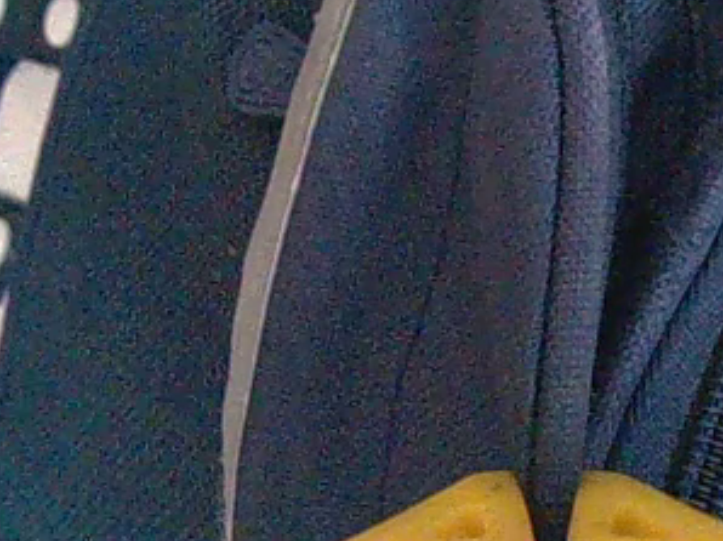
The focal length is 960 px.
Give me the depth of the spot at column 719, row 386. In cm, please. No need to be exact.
10cm.
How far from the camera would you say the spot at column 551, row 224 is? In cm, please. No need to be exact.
10cm.
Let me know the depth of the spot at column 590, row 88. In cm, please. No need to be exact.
10cm.
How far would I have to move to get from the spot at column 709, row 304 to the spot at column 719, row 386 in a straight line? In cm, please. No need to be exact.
1cm.
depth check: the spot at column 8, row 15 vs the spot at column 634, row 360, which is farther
The spot at column 8, row 15.
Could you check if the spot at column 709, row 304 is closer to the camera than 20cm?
Yes.
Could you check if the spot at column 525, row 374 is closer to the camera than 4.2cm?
No.
